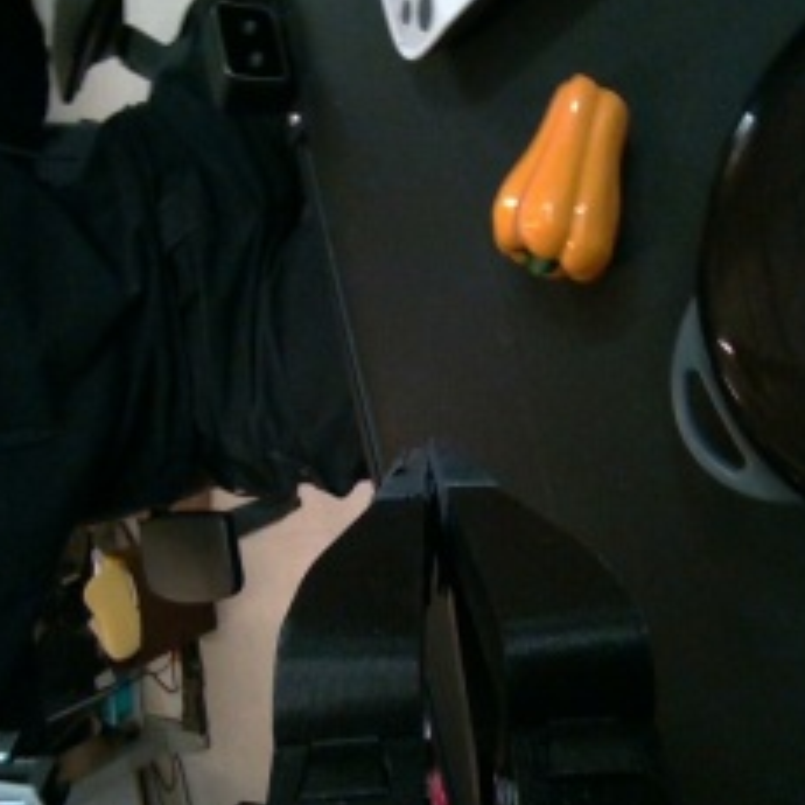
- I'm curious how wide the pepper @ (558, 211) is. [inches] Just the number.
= 1.6
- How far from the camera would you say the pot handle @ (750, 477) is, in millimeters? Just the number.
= 173
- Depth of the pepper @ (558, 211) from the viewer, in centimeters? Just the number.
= 21.3
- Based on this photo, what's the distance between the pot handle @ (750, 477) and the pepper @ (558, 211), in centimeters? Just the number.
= 9.8
